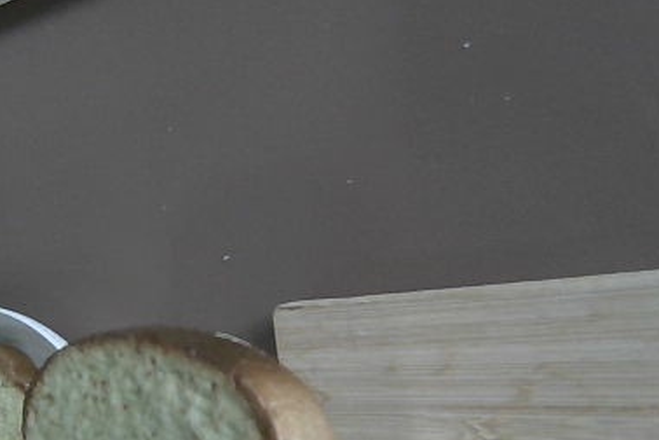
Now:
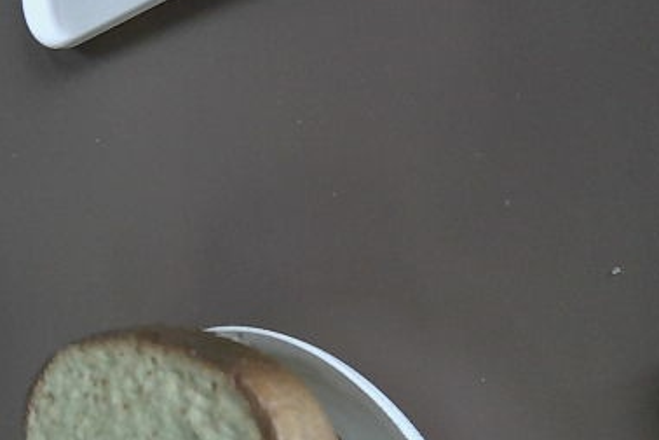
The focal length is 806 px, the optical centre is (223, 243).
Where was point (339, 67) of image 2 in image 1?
[58, 100]
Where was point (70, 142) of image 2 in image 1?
out of view
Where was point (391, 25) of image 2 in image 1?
[92, 70]
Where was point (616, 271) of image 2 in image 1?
[225, 258]
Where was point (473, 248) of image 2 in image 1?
[144, 242]
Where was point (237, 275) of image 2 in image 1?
out of view
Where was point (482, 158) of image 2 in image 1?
[149, 174]
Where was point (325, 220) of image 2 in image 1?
[48, 220]
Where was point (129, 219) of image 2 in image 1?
out of view
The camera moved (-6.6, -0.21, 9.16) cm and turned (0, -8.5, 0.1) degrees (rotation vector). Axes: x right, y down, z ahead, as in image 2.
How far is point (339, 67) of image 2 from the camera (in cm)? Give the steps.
In image 1: (58, 100)
Lens distortion: small
With the camera's turn undone = (58, 100) rotated by (0, 8.5, -0.1) degrees = (180, 103)
Shift in x = 180 − 339 = -159 px
Pixels from centre = 180 − 223 = -43 px
Depth = (focal length × move right − pixels from centre × move ahead) ÷ shift = (806 × (-6.6) − (-43) × 9.16) ÷ (-159) = (-5319.6 − (-393.88)) ÷ (-159) = -4925.72 ÷ (-159) = 31.0 cm
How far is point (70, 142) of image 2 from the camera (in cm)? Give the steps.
In image 1: out of view, so can't triangulate
Estimated depth ≈ 42.5 cm
